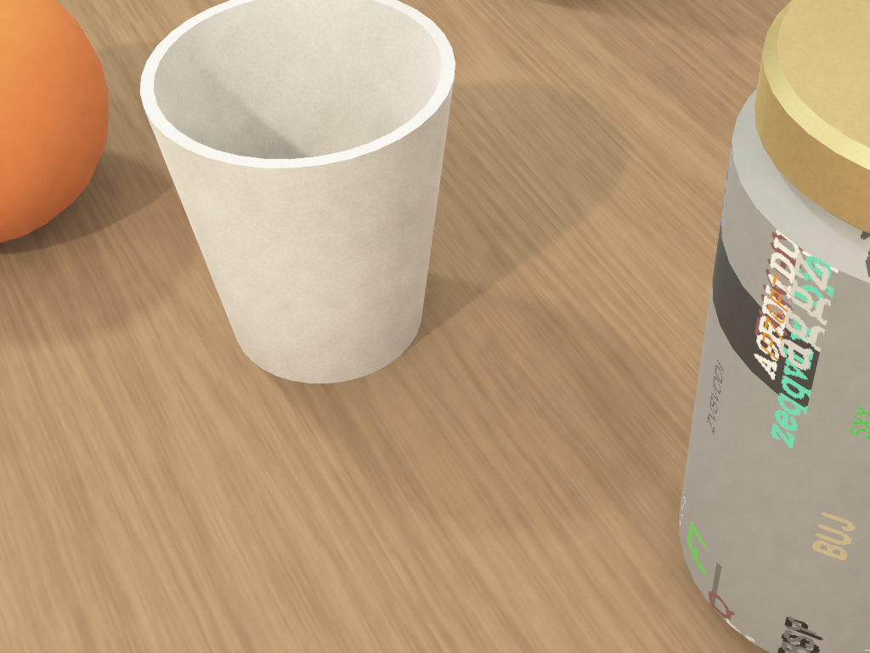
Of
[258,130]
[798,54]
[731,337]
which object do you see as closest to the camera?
[798,54]

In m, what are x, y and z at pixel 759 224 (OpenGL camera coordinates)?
(0.053, 0.017, -0.230)

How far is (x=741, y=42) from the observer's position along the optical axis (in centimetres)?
45.9

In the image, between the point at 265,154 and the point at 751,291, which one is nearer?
the point at 751,291

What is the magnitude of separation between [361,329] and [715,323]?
0.108m

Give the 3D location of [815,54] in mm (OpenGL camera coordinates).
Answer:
(61, 43, -225)

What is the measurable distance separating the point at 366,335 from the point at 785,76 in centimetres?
15.0

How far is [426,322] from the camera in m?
0.371

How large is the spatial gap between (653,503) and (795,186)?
0.401ft

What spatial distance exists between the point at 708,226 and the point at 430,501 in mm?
123

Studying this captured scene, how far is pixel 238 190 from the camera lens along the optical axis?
30.3cm

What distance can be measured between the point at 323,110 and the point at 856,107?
0.176 metres

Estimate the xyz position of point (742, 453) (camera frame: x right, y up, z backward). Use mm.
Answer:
(57, -24, -263)

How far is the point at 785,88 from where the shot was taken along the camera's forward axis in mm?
220

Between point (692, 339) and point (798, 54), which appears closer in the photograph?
point (798, 54)

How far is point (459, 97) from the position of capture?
0.443m

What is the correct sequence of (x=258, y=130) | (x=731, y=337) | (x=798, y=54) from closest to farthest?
(x=798, y=54) → (x=731, y=337) → (x=258, y=130)

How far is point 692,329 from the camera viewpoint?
36.6 centimetres

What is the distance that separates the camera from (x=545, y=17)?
47.4 cm

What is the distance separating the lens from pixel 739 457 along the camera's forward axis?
0.866 ft

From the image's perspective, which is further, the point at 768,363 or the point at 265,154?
the point at 265,154

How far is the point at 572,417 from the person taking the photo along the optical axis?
0.346 meters

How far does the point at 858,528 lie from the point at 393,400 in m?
0.133
